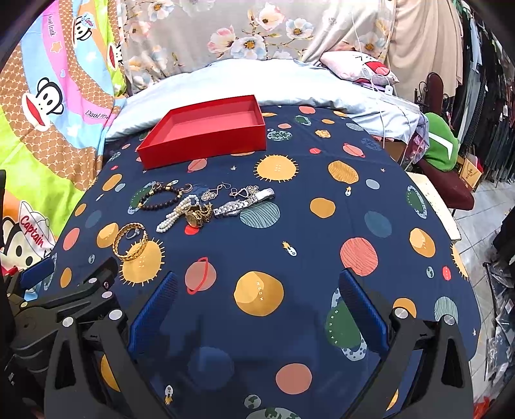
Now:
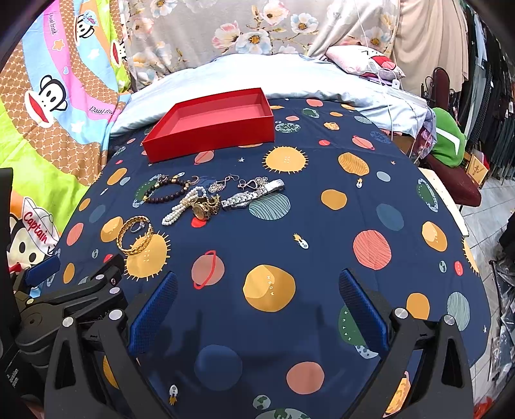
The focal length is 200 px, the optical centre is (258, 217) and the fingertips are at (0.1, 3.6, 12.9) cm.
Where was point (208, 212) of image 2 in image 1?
[201, 220]
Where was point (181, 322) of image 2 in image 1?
[175, 326]
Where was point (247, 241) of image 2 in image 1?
[237, 248]
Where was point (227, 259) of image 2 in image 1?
[219, 265]
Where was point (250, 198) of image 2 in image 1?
[241, 206]
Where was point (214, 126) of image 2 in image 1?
[207, 134]
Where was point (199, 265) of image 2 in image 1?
[192, 271]
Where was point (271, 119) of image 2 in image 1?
[263, 128]
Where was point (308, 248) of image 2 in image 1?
[297, 256]
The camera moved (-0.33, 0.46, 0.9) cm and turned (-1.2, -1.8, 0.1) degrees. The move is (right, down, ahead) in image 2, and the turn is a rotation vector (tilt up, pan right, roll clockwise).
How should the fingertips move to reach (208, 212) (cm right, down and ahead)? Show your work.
In image 1: (201, 220)
Lens distortion: small
Corrected for the turn = (201, 220) rotated by (1.2, 1.8, -0.1) degrees = (208, 216)
Disparity in y = 216 - 212 = 4 px, too small to triangulate
Depth by eye ≈ 22.7 cm
Right of the camera = (x - centre x) · depth / focal length = (208 - 258) · 22.7 / 200 = -5.7 cm
Down from the camera = (y - centre y) · depth / focal length = (212 - 217) · 22.7 / 200 = -0.6 cm
Offset = (right, down, depth) - fingertips = (-5.7, -0.6, 22.7) - (0.1, 3.6, 12.9) = (-5.8, -4.2, 9.8) cm
Is that point where the fingertips would close? no
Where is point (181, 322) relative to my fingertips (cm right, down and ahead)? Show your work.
In image 1: (175, 326)
Lens distortion: too large to triangulate
Depth by eye ≈ 15.5 cm
Right of the camera ≈ -7.1 cm
Down from the camera ≈ 9.6 cm
Offset = (right, down, depth) - fingertips = (-7.1, 9.6, 15.5) - (0.1, 3.6, 12.9) = (-7.2, 6.0, 2.6) cm
Is that point where the fingertips would close? no
